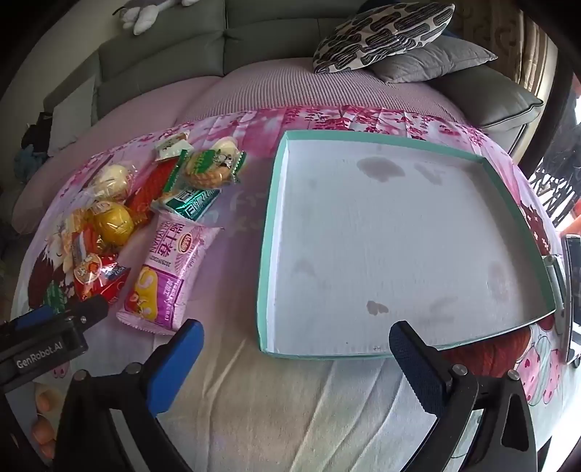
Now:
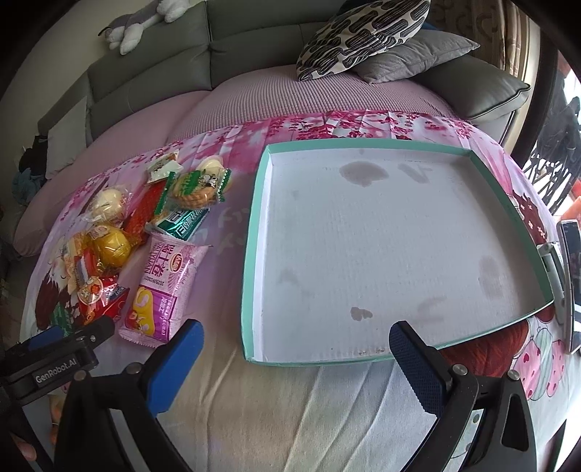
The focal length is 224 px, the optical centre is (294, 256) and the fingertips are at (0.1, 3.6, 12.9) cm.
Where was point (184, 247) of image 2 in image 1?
[194, 227]
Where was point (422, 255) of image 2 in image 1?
[435, 255]
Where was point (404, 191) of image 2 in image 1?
[419, 191]
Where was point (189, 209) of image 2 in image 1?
[200, 189]
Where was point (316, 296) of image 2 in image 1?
[333, 288]
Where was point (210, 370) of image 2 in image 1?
[215, 361]
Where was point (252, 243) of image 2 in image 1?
[269, 229]
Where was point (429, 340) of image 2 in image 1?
[437, 339]
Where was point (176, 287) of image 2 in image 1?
[184, 269]
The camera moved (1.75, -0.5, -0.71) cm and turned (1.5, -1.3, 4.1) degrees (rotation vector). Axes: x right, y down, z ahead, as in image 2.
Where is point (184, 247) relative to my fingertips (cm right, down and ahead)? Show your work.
Match in image 1: (194, 227)
Lens distortion: too large to triangulate
Depth by eye ≈ 18.2 cm
Right of the camera ≈ -9.8 cm
Down from the camera ≈ -0.8 cm
From the fingertips = (right, down, depth) − fingertips = (-9.8, -0.8, 18.2) − (0.1, 3.6, 12.9) = (-9.9, -4.4, 5.3) cm
Between the fingers? no
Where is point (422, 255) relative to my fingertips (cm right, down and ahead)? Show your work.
Match in image 1: (435, 255)
Lens distortion: too large to triangulate
Depth by eye ≈ 17.8 cm
Right of the camera ≈ 11.5 cm
Down from the camera ≈ 0.0 cm
From the fingertips = (right, down, depth) − fingertips = (11.5, 0.0, 17.8) − (0.1, 3.6, 12.9) = (11.4, -3.6, 4.9) cm
Between the fingers? no
